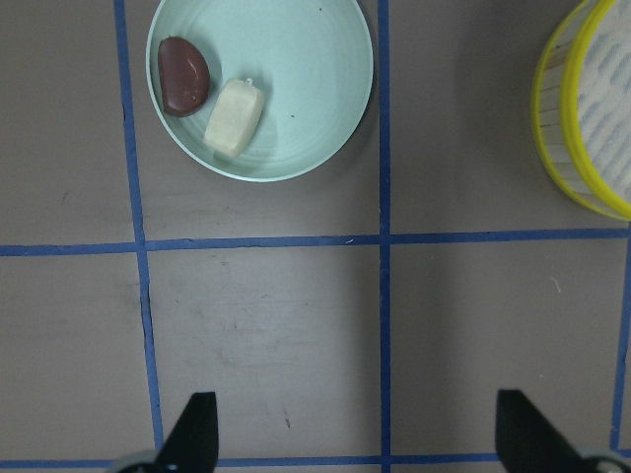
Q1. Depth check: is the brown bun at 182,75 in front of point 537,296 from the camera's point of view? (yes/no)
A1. yes

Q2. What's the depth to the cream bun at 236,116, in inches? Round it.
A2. 16

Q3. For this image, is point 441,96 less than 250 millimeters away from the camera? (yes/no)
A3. no

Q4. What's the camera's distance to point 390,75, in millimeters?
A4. 424

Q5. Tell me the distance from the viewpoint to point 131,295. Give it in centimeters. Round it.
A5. 46

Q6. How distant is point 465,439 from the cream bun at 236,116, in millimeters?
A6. 400

